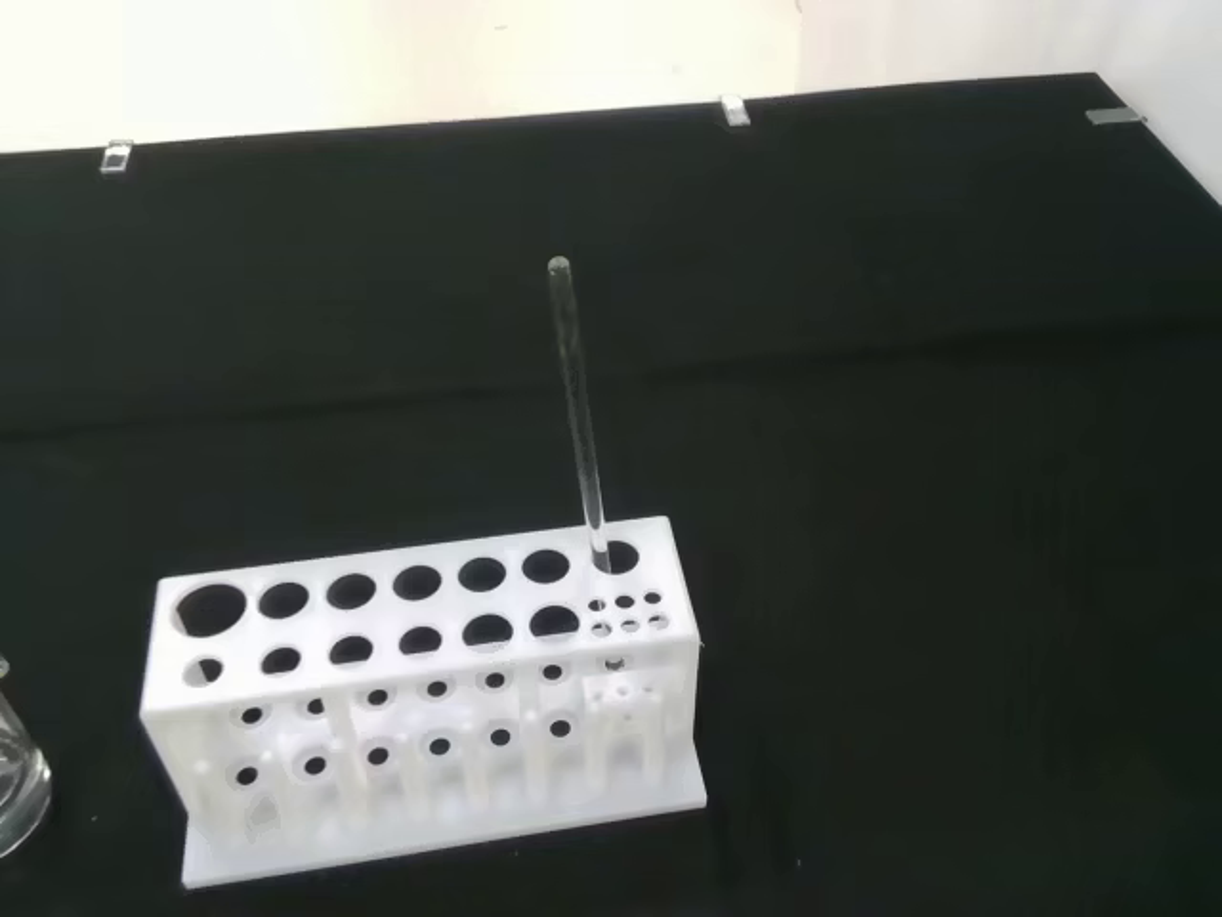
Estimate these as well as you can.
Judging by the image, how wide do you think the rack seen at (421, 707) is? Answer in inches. 5
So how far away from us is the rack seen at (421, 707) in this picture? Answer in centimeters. 51
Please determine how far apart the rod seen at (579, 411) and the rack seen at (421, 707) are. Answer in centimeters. 15
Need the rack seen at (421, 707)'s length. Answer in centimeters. 23
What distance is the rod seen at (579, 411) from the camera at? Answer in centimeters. 46
